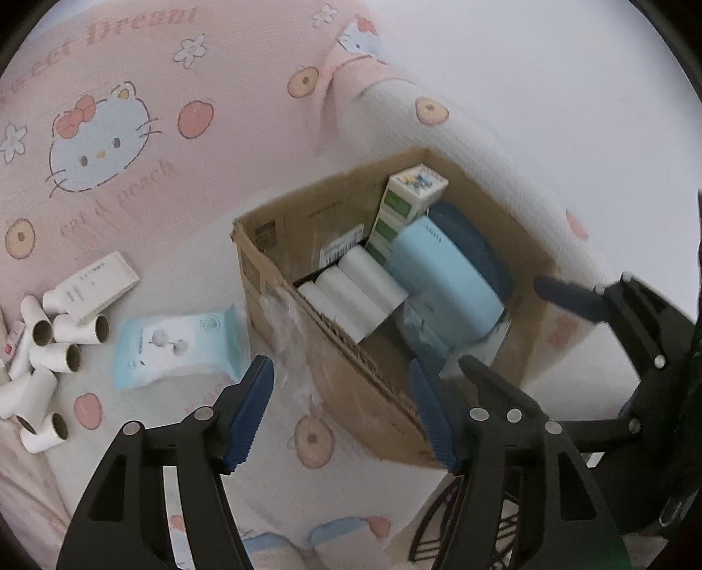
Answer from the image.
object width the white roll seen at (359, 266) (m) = 0.04
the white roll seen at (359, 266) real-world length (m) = 0.09
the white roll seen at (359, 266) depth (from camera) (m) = 0.34
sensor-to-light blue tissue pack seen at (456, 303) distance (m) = 0.29
